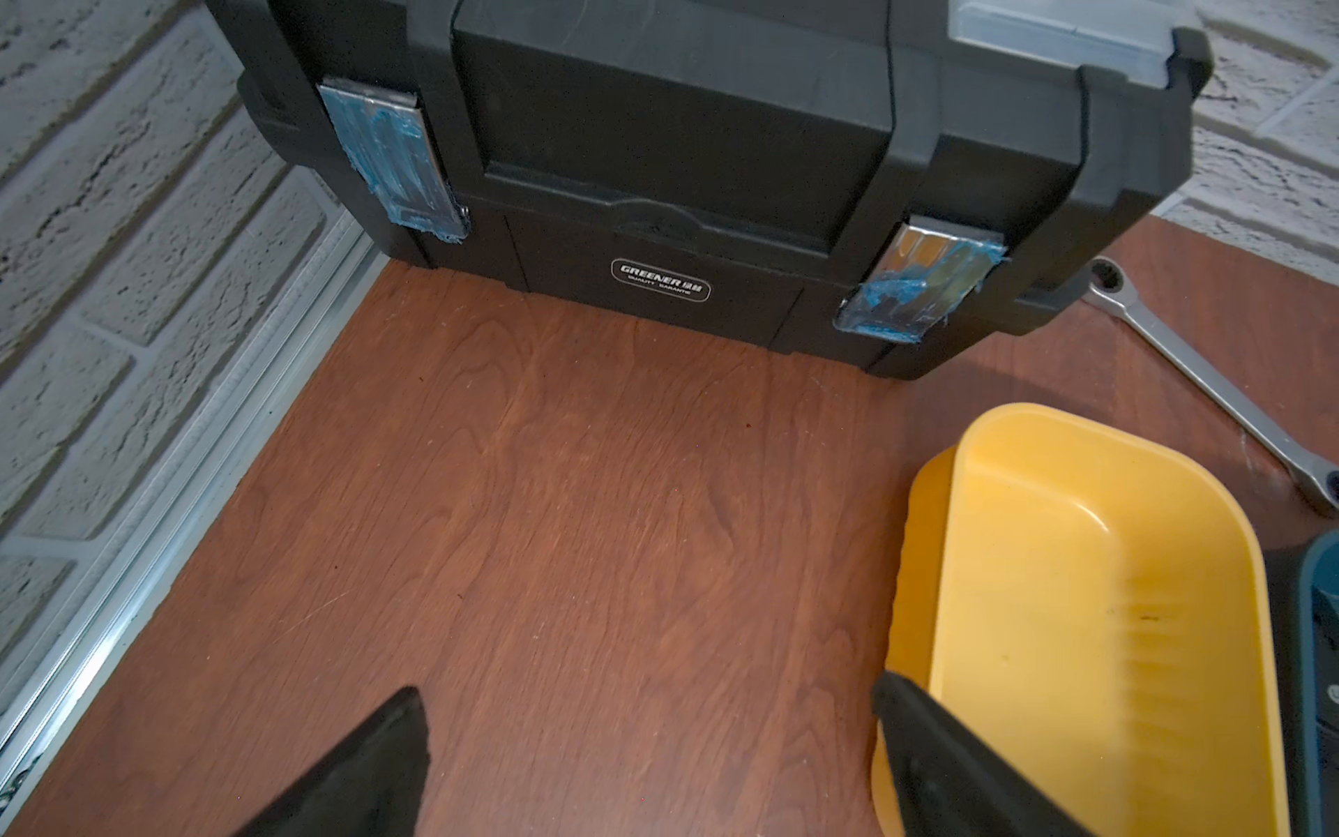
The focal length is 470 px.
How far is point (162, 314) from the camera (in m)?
0.290
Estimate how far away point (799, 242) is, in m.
0.224
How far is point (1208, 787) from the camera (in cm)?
23.1
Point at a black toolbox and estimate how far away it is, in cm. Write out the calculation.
Location: (685, 164)
Endpoints: (332, 189), (1175, 189)
Size in pixels = 1175 - 332 = 843 px
True size ≈ 39.6 cm
Depth = focal length * true size / size in pixels = 470 * 39.6 / 843 = 22.1 cm
